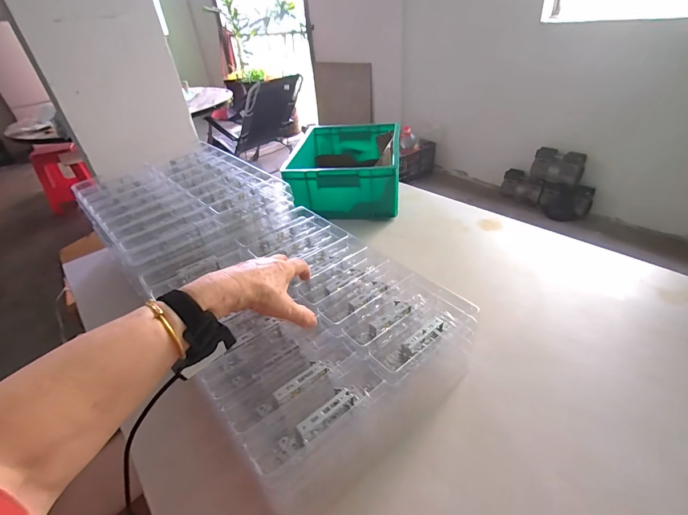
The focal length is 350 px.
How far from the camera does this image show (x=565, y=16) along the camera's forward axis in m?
2.107

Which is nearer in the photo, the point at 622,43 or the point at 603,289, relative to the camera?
the point at 603,289

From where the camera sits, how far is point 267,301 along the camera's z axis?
41.0cm

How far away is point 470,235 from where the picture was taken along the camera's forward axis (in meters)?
0.856

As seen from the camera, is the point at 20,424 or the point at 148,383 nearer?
the point at 20,424

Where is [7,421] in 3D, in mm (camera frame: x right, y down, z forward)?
(-225, 110, 233)

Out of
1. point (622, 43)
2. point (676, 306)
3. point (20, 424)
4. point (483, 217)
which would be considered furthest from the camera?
point (622, 43)

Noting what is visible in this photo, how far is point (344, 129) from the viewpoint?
1.226 metres

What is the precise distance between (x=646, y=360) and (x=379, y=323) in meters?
0.435

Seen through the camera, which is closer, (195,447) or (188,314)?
(188,314)

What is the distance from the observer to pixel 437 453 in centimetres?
46.1

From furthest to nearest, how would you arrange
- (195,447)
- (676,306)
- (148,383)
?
(676,306) → (195,447) → (148,383)

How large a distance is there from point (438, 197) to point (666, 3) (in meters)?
1.913

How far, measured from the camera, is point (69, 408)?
263mm

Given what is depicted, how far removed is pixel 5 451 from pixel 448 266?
2.410 ft

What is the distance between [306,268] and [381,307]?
0.417ft

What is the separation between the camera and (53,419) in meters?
0.255

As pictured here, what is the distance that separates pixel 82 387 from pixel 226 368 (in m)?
0.195

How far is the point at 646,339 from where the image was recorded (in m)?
0.573

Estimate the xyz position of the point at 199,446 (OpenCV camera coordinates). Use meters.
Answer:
(-0.189, 0.249, 0.460)

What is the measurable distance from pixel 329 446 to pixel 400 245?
0.560m

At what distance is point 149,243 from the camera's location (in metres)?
0.637

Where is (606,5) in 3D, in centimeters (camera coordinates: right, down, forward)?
(147.7, -141.9, 196.5)
